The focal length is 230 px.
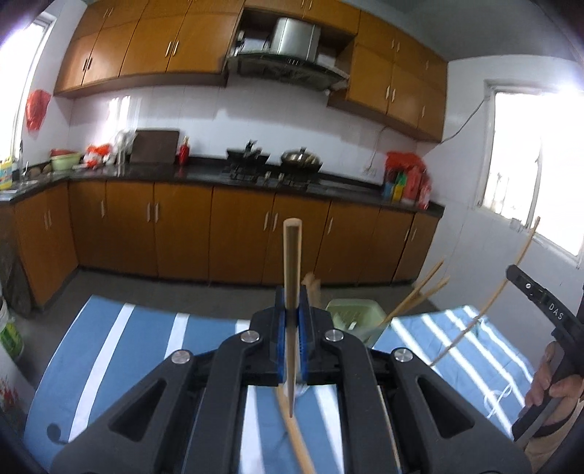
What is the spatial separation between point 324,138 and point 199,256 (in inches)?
54.26

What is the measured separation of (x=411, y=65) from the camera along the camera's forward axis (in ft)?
4.286

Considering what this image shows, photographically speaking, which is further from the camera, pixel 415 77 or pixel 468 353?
pixel 415 77

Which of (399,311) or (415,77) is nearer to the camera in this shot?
(399,311)

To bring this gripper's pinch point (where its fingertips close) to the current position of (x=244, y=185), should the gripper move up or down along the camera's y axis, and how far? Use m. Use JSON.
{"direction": "up", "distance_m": 0.337}

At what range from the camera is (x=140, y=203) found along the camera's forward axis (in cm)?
112.4

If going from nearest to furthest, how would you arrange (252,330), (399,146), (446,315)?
(252,330) → (446,315) → (399,146)

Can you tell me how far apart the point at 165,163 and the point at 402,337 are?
5.981 feet

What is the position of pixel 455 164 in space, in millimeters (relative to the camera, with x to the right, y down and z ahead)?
(1469, -656, 1538)

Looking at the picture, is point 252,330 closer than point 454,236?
Yes

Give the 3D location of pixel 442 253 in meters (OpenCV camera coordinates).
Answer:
(1.352, 0.136, 1.677)

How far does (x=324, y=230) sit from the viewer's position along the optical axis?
1491 millimetres

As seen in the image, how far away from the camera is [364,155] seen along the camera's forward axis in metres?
1.920

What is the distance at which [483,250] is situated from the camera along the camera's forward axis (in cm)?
127.6

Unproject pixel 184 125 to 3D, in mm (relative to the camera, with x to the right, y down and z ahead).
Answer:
(-848, -895, 1470)

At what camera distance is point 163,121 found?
1409 millimetres

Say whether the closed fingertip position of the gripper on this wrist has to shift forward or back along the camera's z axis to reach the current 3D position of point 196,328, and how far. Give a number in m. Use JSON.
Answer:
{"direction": "forward", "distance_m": 0.257}

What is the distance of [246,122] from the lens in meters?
1.590

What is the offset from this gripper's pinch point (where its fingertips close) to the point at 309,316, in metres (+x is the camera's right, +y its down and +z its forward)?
(0.008, -0.002, -0.042)

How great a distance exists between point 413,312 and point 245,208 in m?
1.503

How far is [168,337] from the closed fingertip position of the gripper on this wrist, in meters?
0.348

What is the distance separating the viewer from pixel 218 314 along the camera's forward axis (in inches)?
48.96

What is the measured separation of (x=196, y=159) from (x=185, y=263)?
82.9cm

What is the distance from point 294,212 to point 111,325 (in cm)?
119.3

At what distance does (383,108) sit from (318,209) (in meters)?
0.987

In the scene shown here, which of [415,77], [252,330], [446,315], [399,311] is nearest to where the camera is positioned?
[252,330]

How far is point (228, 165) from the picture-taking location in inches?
65.10
